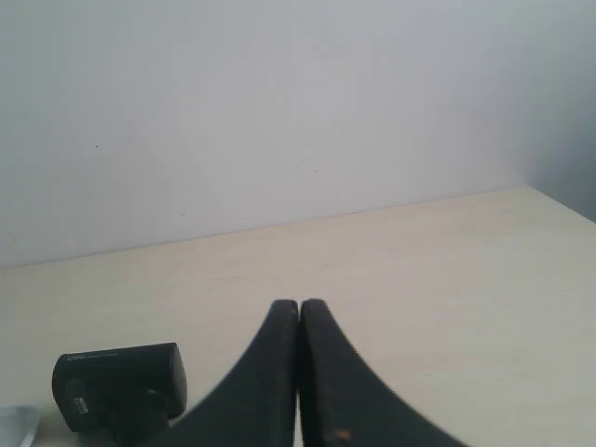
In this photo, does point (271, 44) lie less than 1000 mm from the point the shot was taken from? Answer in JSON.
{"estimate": true}
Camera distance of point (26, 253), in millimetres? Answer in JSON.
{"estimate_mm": 672}
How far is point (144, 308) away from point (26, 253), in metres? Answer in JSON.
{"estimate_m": 0.258}
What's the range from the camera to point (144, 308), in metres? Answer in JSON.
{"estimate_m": 0.538}
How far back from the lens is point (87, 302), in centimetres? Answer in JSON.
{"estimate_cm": 56.6}
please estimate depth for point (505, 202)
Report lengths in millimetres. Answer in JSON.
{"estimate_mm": 676}
